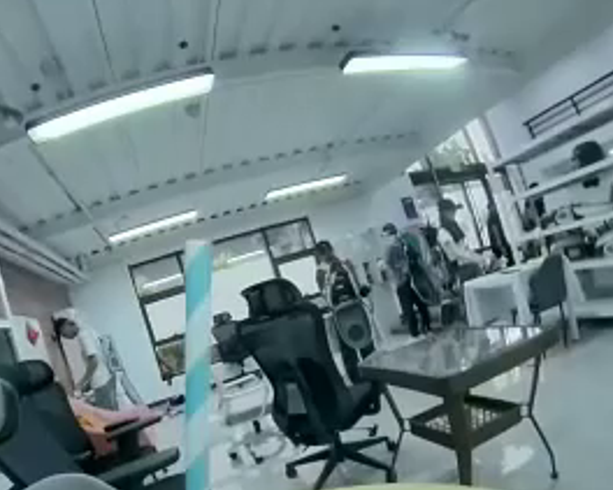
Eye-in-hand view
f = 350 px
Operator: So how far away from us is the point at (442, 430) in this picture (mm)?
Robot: About 1196mm.
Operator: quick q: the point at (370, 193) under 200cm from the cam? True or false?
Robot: false
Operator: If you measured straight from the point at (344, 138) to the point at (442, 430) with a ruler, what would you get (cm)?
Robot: Best guess: 385.8cm.
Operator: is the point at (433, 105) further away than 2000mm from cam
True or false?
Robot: true
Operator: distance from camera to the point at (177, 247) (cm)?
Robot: 428.2cm or so.
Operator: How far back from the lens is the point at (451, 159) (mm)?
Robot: Around 5512mm.
